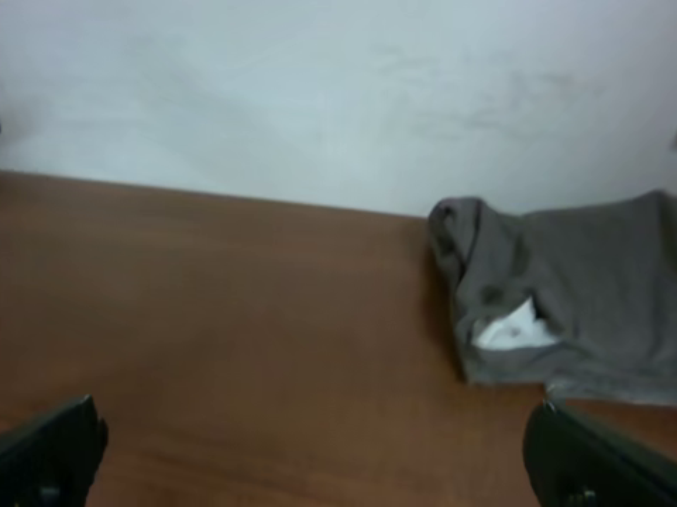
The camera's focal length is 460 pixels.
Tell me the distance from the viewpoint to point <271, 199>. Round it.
25 in

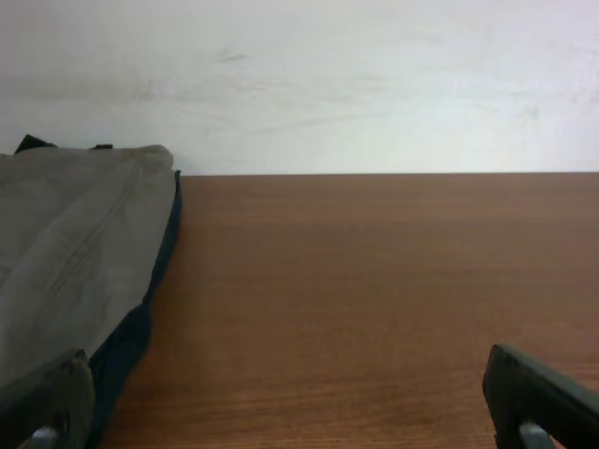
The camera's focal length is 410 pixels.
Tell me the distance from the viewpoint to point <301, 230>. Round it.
19 in

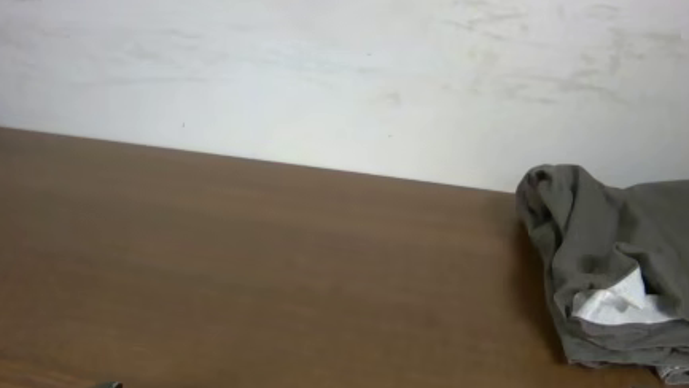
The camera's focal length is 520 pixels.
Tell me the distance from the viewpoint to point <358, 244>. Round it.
19 in

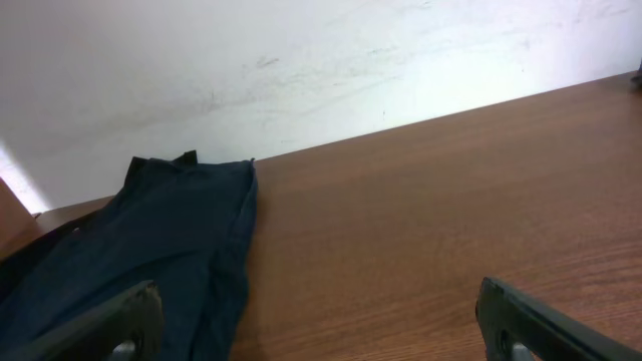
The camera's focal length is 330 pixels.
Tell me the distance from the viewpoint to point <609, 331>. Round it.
9 in

